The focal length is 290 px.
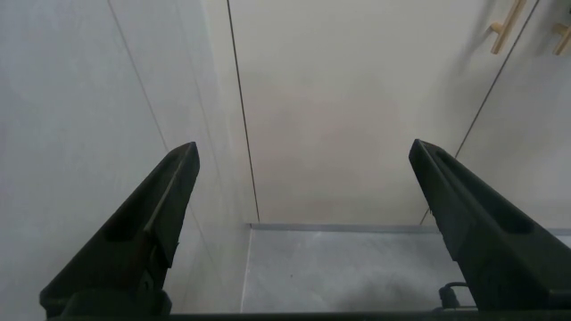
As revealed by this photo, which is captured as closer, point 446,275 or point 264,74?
point 264,74

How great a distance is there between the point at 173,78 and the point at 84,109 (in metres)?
0.14

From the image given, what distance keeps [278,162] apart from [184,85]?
12.95 inches

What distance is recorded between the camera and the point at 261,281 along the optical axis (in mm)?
698

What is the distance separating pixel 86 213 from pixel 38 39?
0.10 m

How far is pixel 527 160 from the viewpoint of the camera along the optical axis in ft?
2.08

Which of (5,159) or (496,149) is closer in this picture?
(5,159)

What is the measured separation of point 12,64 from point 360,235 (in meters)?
0.77

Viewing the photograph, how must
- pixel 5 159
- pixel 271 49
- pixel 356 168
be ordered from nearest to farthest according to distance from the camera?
pixel 5 159
pixel 271 49
pixel 356 168

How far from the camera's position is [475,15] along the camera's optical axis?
17.01 inches

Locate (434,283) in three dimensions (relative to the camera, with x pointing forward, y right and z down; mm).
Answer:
(699, 360, 287)

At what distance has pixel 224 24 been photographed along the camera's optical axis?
438 mm

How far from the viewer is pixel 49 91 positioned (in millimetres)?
144

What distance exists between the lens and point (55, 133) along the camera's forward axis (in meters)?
0.15

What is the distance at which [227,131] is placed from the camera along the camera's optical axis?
1.871 ft

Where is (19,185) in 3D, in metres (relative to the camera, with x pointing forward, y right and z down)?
(0.127, -0.118, 0.009)

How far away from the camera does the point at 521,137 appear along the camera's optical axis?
0.59 m

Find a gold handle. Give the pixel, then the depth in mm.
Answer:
[504, 26], 419 mm
